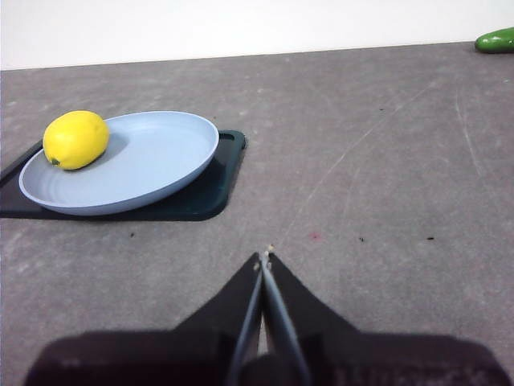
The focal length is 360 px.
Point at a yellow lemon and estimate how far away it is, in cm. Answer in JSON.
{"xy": [75, 139], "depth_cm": 37.4}
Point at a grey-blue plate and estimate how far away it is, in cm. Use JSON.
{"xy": [144, 164], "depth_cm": 39.9}
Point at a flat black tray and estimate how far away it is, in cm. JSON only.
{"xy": [218, 185], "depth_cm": 35.9}
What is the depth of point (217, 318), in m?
0.084
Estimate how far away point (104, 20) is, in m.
0.721
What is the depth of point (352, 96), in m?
0.522
